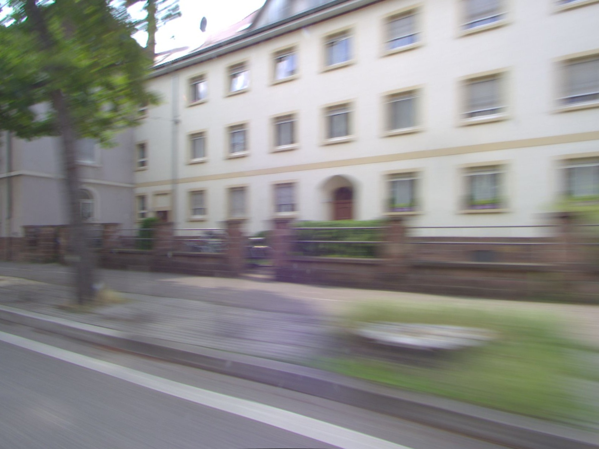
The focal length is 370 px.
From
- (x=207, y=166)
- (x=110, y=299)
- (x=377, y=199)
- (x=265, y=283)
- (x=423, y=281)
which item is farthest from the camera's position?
(x=207, y=166)

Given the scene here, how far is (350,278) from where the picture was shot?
28.7 feet

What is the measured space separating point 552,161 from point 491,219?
2396 mm

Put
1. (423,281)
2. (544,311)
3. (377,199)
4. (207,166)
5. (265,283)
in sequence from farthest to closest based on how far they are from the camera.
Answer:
1. (207,166)
2. (377,199)
3. (265,283)
4. (423,281)
5. (544,311)

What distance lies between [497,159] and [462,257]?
3346 millimetres

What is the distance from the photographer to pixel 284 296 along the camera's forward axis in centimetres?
776

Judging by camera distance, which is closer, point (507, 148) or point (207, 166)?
point (507, 148)

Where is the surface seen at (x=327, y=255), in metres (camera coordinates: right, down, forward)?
(0.72, 0.79, 9.66)

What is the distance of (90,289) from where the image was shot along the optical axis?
22.6 ft

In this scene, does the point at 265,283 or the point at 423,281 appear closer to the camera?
the point at 423,281

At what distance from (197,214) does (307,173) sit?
7.15 metres

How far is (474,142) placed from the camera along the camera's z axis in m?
13.1

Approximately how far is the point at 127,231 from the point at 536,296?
20691 mm

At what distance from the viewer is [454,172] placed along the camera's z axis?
43.7ft

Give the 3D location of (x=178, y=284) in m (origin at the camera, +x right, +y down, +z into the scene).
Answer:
(-3.20, 1.52, 9.55)

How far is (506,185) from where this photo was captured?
12553mm

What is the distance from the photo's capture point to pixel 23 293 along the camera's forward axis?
304 inches

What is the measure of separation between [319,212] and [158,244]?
6939mm

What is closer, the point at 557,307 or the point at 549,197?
the point at 557,307

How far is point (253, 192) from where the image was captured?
17.7 metres

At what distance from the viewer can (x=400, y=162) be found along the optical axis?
14259mm

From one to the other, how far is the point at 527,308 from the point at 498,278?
89 centimetres

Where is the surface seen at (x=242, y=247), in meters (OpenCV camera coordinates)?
(-1.69, 0.64, 10.77)
